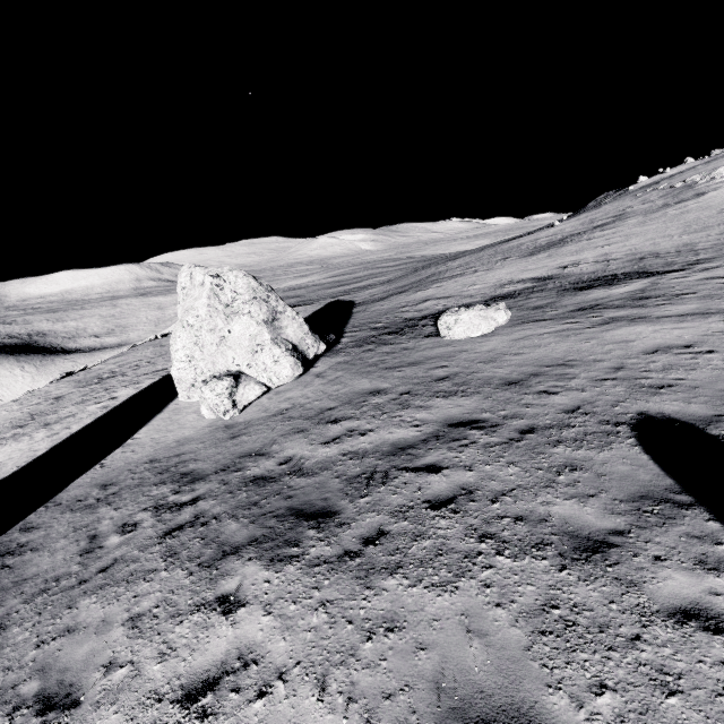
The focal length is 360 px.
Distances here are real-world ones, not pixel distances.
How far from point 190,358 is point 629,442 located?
1417 centimetres

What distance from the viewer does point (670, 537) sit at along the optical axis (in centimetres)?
477

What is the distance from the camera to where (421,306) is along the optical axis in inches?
984

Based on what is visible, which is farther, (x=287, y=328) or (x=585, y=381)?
(x=287, y=328)

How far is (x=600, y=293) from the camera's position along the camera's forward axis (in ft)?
55.5

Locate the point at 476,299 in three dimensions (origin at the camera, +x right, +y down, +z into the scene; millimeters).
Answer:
(7166, -3919, 22594)

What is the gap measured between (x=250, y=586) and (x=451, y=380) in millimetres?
7897

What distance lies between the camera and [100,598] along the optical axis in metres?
6.59

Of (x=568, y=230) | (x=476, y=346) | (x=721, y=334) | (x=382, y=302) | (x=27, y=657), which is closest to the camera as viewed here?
(x=27, y=657)

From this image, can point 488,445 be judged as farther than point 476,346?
No

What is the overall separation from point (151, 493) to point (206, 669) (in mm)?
6732

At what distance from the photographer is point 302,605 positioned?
16.3 feet

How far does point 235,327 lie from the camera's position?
49.7ft

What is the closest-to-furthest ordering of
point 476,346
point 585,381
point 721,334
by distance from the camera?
point 585,381 < point 721,334 < point 476,346

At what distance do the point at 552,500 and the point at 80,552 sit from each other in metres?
10.3

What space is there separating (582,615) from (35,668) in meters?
7.94

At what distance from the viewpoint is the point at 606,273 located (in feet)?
66.4

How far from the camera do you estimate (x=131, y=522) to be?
8.98 metres

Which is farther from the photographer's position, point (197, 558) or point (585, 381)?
point (585, 381)

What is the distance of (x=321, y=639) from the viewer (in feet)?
14.7

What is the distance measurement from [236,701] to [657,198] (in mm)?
52191

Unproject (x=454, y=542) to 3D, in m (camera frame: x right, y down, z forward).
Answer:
(1.38, 2.71, 5.43)

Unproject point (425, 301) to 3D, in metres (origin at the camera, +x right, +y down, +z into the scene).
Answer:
(4.64, -4.39, 26.27)
